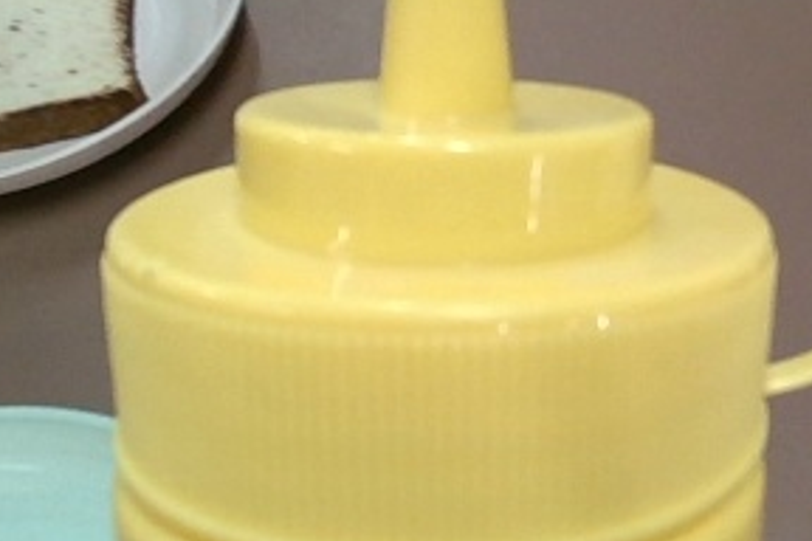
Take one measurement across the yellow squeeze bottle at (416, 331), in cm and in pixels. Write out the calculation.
True span ≈ 5.6 cm
Endpoints: (108, 331), (771, 331)
Apparent span = 771 − 108 = 663 px
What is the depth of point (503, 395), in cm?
7.5
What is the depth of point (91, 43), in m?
0.41
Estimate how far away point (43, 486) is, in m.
0.30
